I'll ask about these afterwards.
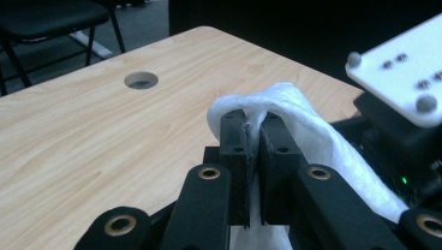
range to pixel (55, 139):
29.2 centimetres
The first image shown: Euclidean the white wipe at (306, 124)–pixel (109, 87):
34.0 centimetres
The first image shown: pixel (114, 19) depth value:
108.9 centimetres
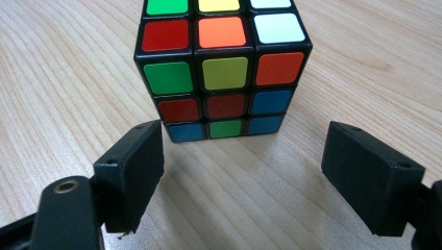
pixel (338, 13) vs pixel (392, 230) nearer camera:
Pixel (392, 230)
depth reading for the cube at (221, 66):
6.6 centimetres
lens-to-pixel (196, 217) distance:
9.6 centimetres
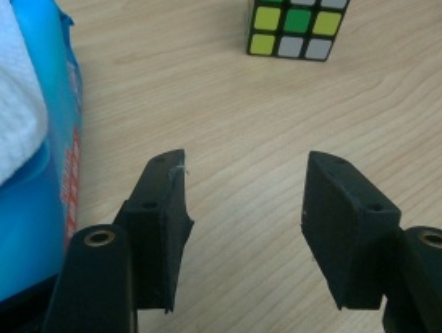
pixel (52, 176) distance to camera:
12.1 centimetres
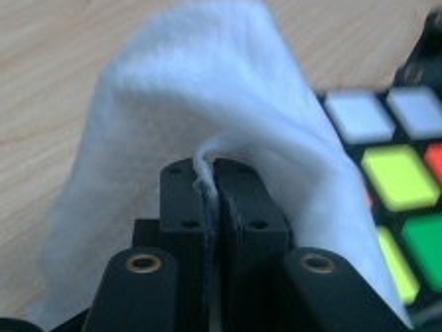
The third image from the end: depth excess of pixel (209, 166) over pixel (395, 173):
4.8 centimetres
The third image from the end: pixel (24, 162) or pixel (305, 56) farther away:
Pixel (24, 162)
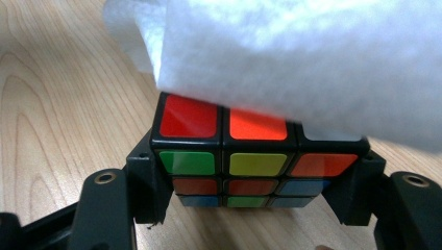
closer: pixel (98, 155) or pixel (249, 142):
Pixel (249, 142)
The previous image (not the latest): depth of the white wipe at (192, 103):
10.2 centimetres
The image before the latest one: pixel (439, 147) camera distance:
11.3 centimetres
